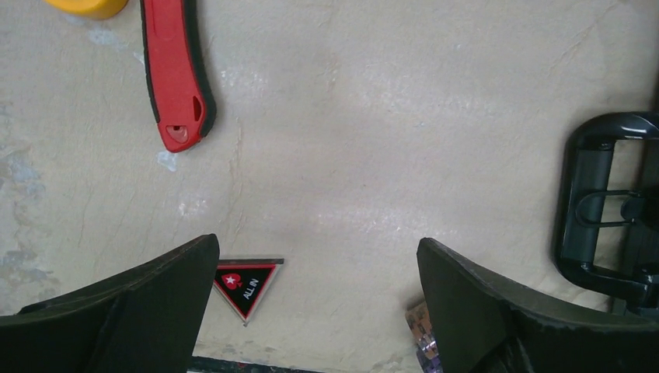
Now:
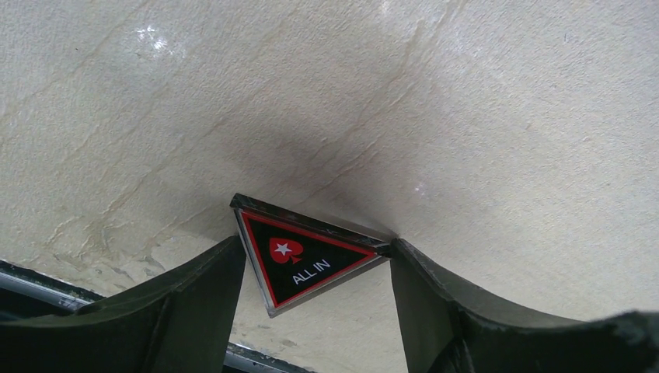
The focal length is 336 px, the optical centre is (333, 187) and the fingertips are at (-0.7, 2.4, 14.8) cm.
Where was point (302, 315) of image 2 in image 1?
[265, 323]
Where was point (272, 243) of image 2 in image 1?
[224, 278]
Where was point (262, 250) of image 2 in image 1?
[218, 287]
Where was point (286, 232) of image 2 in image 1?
[228, 270]
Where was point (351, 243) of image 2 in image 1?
[258, 266]
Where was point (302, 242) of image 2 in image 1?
[238, 272]
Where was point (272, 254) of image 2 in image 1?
[227, 285]
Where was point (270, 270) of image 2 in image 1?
[231, 295]
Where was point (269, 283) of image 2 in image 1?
[234, 303]
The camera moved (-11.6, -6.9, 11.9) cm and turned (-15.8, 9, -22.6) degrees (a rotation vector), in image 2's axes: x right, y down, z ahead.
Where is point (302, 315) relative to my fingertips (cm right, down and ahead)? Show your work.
Match in image 1: (265, 323)
Lens distortion: small
Corrected for the turn = (265, 323) rotated by (15.8, -9, 22.6) degrees = (185, 184)
Disparity in y = 184 - 315 = -131 px
Pixels from centre = 184 - 187 = -3 px
Depth = (focal length × move down - pixels from centre × move ahead) / disparity = (336 × (-6.9) - (-3) × 11.9) / (-131) = (-2318.4 - (-35.7)) / (-131) = -2282.7 / (-131) = 17.4 cm
Right of the camera = (x - centre x) × depth / focal length = (302 - 333) × 17.4 / 336 = -1.6 cm
Down from the camera = (y - centre y) × depth / focal length = (315 - 187) × 17.4 / 336 = 6.6 cm
Offset = (right, down, depth) - fingertips = (-1.6, 6.6, 17.4) - (-0.7, 2.4, 14.8) = (-0.9, 4.2, 2.6) cm
Between the fingers? no
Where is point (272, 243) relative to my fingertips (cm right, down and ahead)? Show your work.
Match in image 1: (224, 278)
Lens distortion: small
Corrected for the turn = (224, 278) rotated by (15.8, -9, 22.6) degrees = (155, 127)
Disparity in x = 155 - 272 = -117 px
Pixels from centre = 155 - 333 = -178 px
Depth = (focal length × move right - pixels from centre × move ahead) / disparity = (336 × (-11.6) - (-178) × 11.9) / (-117) = (-3897.6 - (-2118.2)) / (-117) = -1779.4 / (-117) = 15.2 cm
Right of the camera = (x - centre x) × depth / focal length = (272 - 333) × 15.2 / 336 = -2.8 cm
Down from the camera = (y - centre y) × depth / focal length = (243 - 187) × 15.2 / 336 = 2.5 cm
Offset = (right, down, depth) - fingertips = (-2.8, 2.5, 15.2) - (-0.7, 2.4, 14.8) = (-2.1, 0.1, 0.4) cm
Between the fingers? maybe
